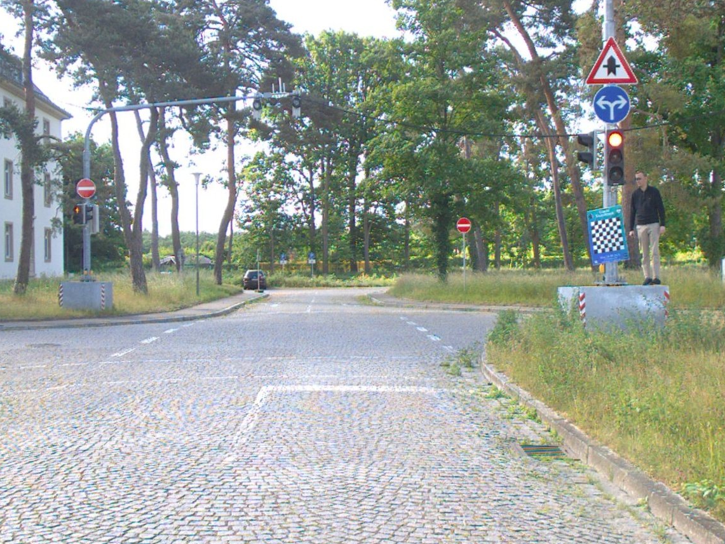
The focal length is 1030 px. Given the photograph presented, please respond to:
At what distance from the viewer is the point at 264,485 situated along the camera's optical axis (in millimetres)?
7228

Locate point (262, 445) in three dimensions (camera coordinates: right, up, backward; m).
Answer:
(-0.86, -1.43, -8.87)

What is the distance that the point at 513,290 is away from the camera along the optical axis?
39752 millimetres

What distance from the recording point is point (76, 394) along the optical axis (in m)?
13.4

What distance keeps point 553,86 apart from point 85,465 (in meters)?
43.9

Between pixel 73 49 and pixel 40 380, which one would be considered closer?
pixel 40 380

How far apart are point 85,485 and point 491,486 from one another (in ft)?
9.49

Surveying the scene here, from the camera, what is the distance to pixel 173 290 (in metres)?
42.1

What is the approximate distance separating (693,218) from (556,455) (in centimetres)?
3959

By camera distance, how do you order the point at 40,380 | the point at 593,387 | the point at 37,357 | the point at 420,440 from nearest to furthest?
the point at 420,440
the point at 593,387
the point at 40,380
the point at 37,357

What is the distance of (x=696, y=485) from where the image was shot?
6.41m

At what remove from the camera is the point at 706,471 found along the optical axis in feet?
23.0

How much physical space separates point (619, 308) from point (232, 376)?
607 cm

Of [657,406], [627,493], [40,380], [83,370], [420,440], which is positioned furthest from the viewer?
[83,370]

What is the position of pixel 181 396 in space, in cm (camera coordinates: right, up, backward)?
(-220, -144, -1242)

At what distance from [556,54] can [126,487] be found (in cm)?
4196

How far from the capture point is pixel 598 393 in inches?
411

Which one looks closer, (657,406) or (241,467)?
(241,467)

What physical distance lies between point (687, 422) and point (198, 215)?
38.8 metres

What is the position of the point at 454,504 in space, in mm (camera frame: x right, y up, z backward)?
(609, -1467, -6814)

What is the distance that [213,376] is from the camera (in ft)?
48.1

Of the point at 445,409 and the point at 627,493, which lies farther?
the point at 445,409

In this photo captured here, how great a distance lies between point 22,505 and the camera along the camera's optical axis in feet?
22.5
